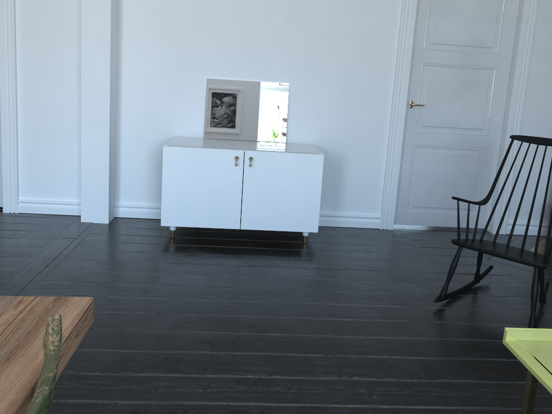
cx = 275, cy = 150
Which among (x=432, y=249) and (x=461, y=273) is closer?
(x=461, y=273)

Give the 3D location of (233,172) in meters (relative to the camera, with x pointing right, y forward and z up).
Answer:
(-0.32, 3.56, -0.16)

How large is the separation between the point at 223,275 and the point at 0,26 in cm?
269

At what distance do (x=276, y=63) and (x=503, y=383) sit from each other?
2.78 m

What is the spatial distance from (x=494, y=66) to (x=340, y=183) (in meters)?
1.70

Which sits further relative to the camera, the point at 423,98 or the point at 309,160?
the point at 423,98

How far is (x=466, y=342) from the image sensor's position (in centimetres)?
244

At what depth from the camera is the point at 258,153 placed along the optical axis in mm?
3549

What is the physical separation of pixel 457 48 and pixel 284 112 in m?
1.61

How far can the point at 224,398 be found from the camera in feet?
6.25

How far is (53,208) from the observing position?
13.3 feet

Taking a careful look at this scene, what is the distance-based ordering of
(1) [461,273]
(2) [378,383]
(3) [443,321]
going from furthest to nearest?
1. (1) [461,273]
2. (3) [443,321]
3. (2) [378,383]

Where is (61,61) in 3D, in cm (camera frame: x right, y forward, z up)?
(-177, 390, 73)

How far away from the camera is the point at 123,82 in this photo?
13.0 ft

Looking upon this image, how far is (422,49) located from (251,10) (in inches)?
59.4

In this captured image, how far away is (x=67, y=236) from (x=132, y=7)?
6.17ft

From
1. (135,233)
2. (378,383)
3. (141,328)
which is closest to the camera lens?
(378,383)

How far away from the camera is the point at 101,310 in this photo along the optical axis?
2524mm

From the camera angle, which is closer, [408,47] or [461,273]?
[461,273]

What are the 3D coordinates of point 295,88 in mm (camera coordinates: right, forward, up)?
(163, 4049, 527)

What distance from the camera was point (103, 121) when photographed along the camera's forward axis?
380cm

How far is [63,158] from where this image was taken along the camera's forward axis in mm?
4024

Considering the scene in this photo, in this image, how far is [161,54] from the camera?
3939 mm
